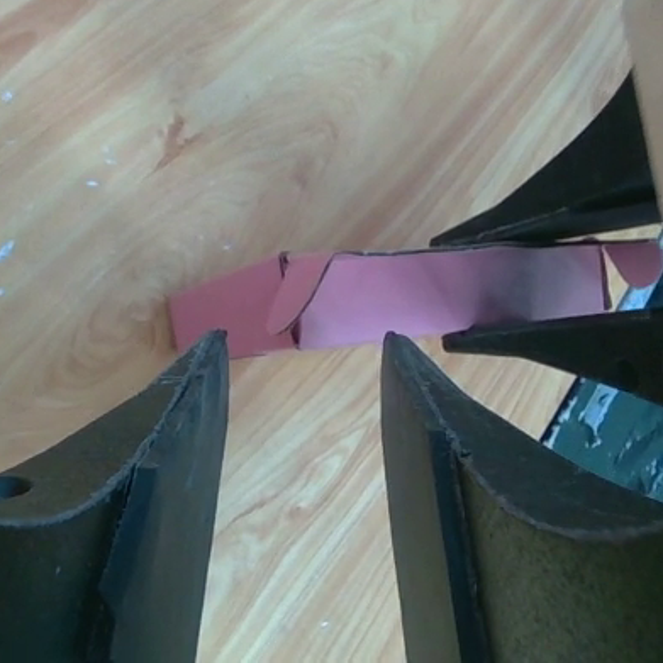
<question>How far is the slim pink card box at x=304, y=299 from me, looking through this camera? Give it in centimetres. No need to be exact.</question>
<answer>19</answer>
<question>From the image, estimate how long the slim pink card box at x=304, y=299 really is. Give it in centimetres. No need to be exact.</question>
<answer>17</answer>
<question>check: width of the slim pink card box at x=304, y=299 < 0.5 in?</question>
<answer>no</answer>
